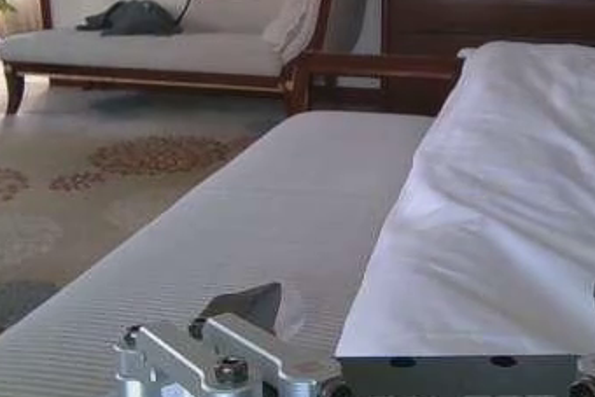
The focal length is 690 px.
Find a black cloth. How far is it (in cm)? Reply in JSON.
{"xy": [128, 16], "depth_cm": 359.8}
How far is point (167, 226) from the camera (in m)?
1.073
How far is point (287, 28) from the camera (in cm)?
321.0
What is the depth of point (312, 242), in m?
1.007
